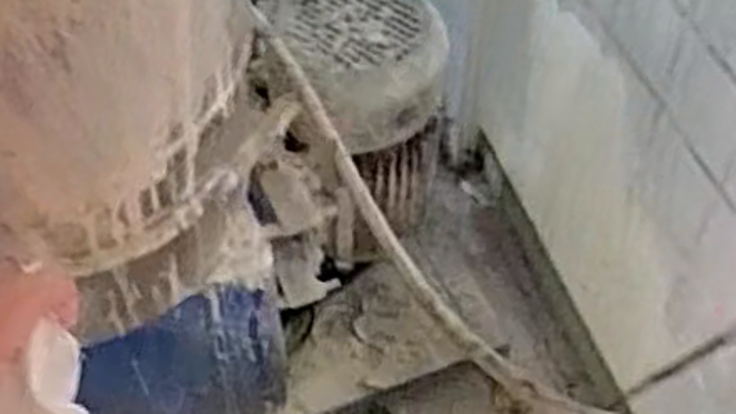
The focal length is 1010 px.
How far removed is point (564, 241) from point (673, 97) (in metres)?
0.350

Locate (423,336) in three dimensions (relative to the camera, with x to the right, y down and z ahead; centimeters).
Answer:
(7.0, 16.9, 135.7)

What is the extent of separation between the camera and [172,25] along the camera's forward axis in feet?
2.251

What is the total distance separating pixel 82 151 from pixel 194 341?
15.55 inches

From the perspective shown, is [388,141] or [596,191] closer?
[388,141]

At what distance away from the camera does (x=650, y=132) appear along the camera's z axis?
3.640 feet

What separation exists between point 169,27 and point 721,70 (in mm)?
512

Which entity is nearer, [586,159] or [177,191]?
[177,191]

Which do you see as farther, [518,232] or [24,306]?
[518,232]

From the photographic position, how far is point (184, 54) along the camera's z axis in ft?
2.356

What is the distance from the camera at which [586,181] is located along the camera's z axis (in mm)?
1280

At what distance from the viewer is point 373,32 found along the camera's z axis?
1.061 m

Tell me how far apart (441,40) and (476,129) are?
526 millimetres

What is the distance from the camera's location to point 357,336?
1.326 metres

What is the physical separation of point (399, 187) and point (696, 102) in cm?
34.9

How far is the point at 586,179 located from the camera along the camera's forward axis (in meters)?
1.281

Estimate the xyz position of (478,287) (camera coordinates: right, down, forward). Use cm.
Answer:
(14.8, 11.0, 141.6)

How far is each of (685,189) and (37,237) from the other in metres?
0.631

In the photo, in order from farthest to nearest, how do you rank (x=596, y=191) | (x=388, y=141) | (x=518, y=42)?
(x=518, y=42) > (x=596, y=191) > (x=388, y=141)

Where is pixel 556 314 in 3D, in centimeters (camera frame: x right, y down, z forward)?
(24.1, 13.8, 135.2)

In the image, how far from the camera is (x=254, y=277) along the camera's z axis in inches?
40.35

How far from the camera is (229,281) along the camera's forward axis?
1.016 metres

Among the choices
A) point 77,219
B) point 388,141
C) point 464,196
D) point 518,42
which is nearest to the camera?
point 77,219
